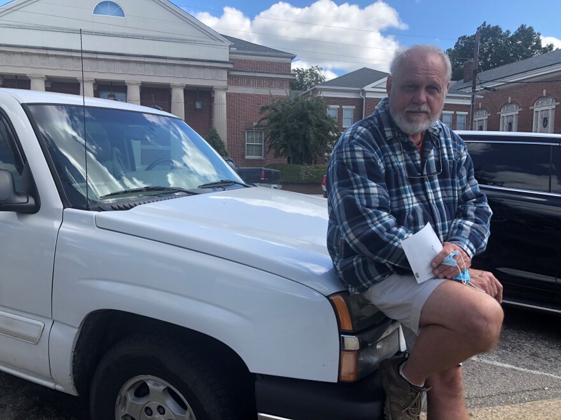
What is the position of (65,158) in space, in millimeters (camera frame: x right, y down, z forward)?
(-1139, -273, 2389)

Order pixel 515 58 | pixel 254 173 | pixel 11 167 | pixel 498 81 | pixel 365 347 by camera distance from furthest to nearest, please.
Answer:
pixel 515 58 > pixel 498 81 > pixel 254 173 > pixel 11 167 > pixel 365 347

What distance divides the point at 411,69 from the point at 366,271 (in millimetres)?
986

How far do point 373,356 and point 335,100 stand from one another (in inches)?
1363

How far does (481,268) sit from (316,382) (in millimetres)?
3057

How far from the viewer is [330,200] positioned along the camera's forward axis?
2059mm

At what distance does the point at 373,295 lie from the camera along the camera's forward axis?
192cm

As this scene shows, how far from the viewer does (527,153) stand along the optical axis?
170 inches

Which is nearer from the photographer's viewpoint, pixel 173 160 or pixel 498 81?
pixel 173 160

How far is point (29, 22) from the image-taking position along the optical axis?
24875 millimetres

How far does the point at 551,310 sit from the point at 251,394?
10.6 ft

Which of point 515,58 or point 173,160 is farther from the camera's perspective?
point 515,58

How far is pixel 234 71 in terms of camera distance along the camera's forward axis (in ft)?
93.0

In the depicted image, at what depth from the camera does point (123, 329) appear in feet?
7.11

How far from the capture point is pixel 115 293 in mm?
1975

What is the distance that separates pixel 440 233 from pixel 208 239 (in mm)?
1087

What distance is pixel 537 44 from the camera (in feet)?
226

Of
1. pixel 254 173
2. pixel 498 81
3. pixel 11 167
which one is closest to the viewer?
pixel 11 167

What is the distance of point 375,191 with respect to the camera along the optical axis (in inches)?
76.3

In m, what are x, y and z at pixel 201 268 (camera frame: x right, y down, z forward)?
(-0.33, 0.24, 1.85)

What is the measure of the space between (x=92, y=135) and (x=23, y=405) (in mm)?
1737

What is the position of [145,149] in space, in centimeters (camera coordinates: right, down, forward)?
(-90, -40, 300)

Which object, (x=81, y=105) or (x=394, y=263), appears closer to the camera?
(x=394, y=263)
